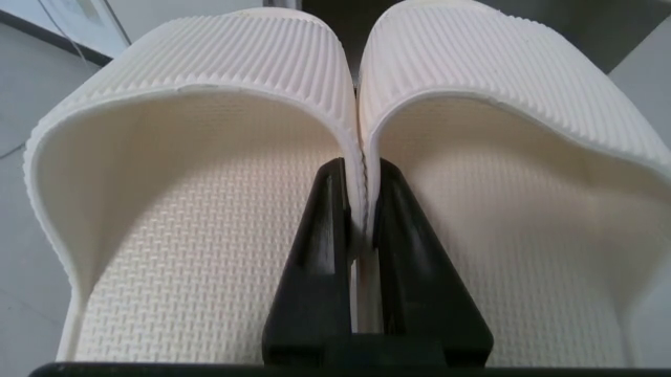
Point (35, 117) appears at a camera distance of 106.1 cm.
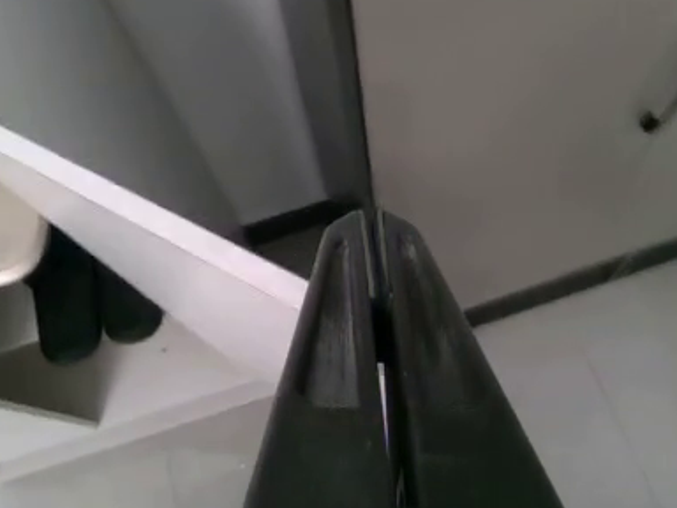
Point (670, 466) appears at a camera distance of 94.0 cm.
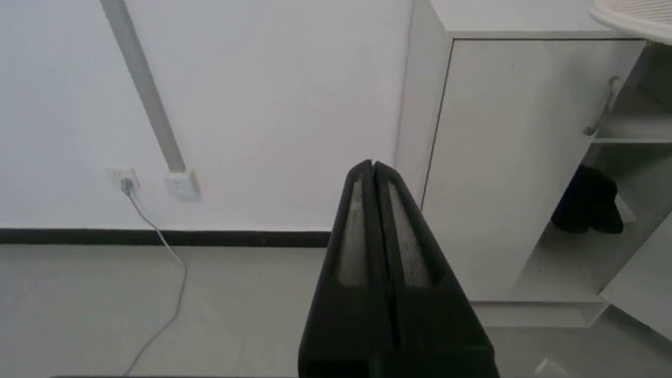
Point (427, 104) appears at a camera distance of 52.1 cm.
